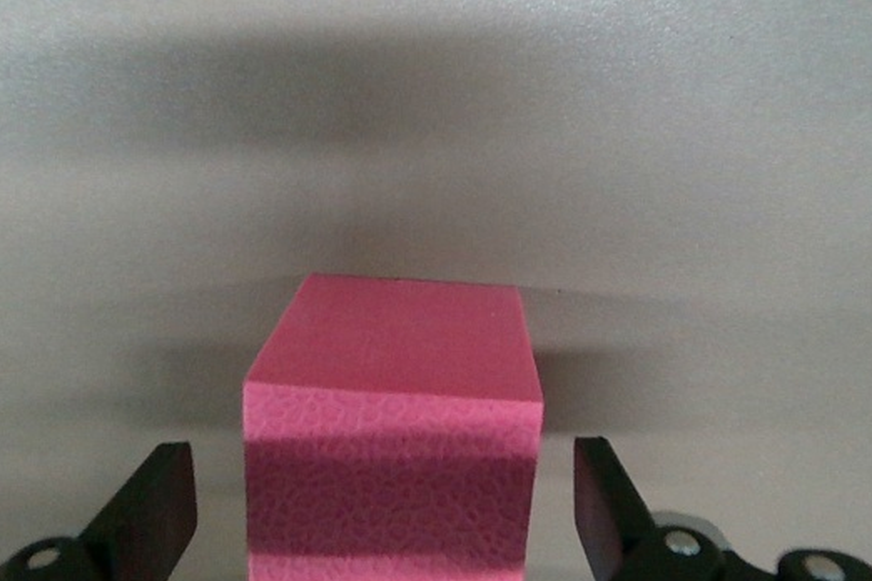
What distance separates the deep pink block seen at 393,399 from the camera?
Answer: The distance between the camera and the deep pink block seen at 393,399 comes out to 0.125 metres.
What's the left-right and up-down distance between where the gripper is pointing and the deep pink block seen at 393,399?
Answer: Pointing the fingers straight at the deep pink block seen at 393,399 calls for a shift of 0.004 metres to the right and 0.028 metres up.
